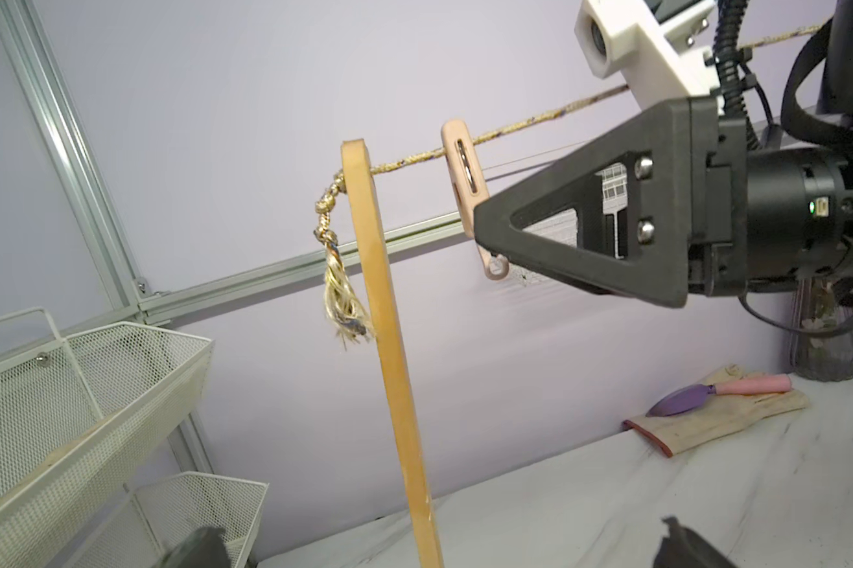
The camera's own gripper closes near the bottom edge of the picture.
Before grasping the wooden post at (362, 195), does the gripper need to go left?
Yep.

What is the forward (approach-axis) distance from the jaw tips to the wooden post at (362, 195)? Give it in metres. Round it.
Estimated 0.15 m.

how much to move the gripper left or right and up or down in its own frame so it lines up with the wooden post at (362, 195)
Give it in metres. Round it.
It's 0.04 m left and 0.04 m up.

